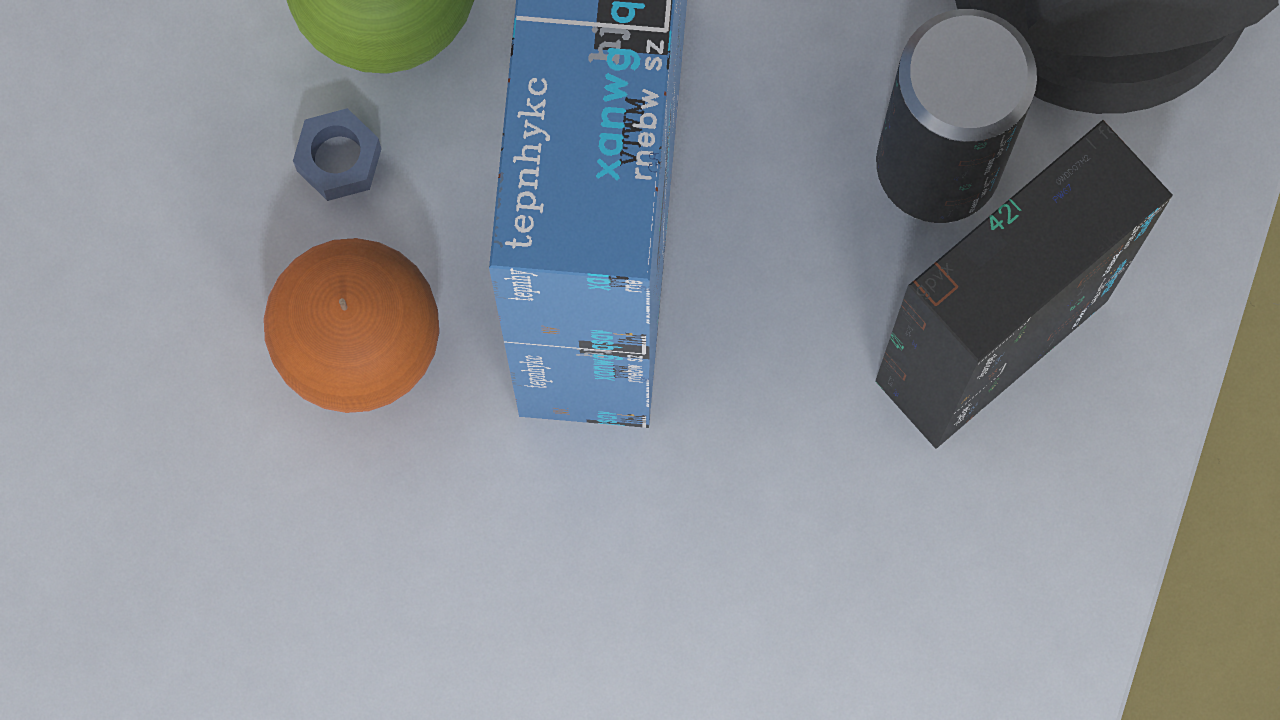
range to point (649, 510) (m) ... 1.3
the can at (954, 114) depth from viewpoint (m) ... 1.2
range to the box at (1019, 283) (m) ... 1.2
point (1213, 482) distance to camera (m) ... 2.1
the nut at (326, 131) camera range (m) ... 1.4
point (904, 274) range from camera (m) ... 1.4
